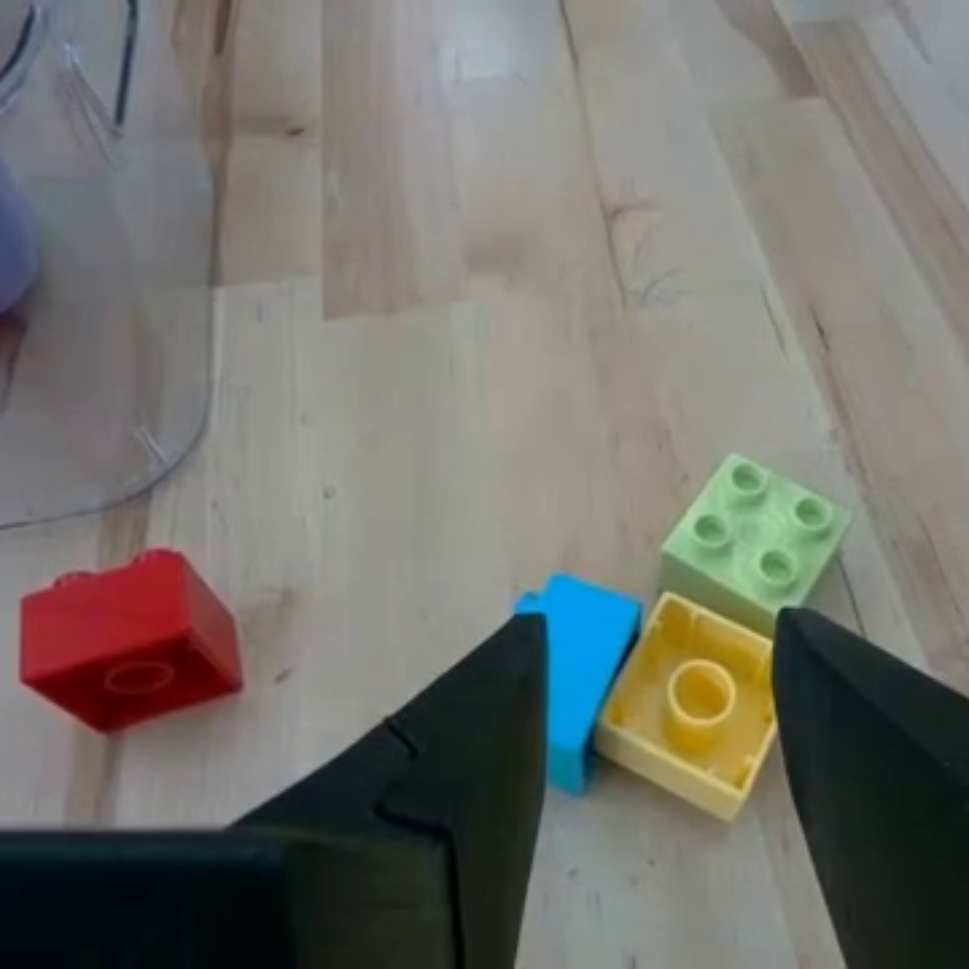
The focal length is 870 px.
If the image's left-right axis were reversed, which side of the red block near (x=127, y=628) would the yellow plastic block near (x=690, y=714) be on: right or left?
Left.
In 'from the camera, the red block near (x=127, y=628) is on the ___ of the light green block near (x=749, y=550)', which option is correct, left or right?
Left.
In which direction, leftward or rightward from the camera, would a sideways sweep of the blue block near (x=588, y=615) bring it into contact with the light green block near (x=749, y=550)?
Rightward.
